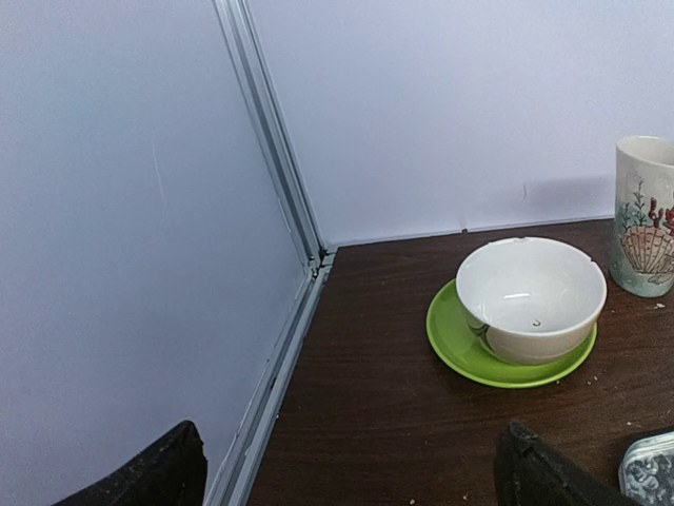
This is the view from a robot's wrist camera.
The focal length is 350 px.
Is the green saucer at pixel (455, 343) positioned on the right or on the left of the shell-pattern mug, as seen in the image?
Left.
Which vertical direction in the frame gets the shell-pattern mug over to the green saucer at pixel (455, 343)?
Down.
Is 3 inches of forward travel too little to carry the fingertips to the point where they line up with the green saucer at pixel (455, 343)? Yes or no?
Yes.
